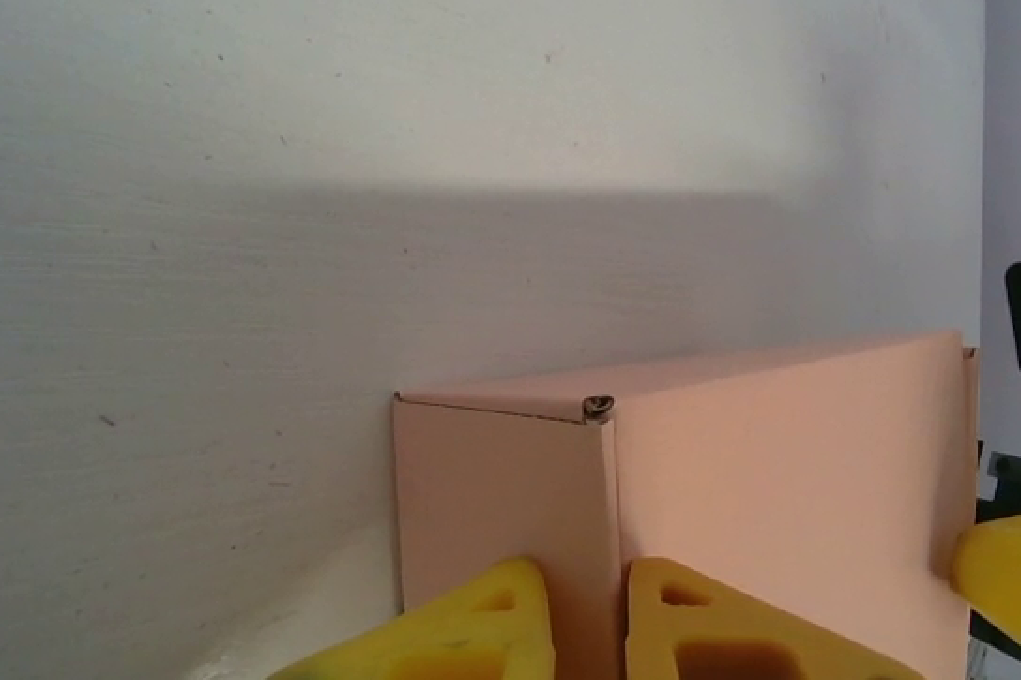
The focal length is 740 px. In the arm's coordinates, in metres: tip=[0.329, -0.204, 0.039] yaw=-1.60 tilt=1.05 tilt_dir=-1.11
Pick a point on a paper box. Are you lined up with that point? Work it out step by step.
Paper box: at (806, 476)
Spot straight below the gripper: (427, 562)
Offset right in the image ≈ 0.037 m
Offset up in the image ≈ 0.011 m
Image right, in the arm's axes = (cos(yaw), sin(yaw)) = (cos(-1.60), sin(-1.60)) = (-0.029, -1.000)
Image up, in the arm's axes = (-sin(yaw), cos(yaw)) = (1.000, -0.029)
Move = offset right × image right + offset up × image up = 0.037 × (-0.029, -1.000) + 0.011 × (1.000, -0.029) = (0.010, -0.037) m
Goal = tip + move = (0.329, -0.204) + (0.010, -0.037) = (0.339, -0.241) m
Length of the move = √(0.010² + (-0.037)²) = 0.038 m
Lined up (within 0.02 m)? 0.038 ≥ 0.02, so no
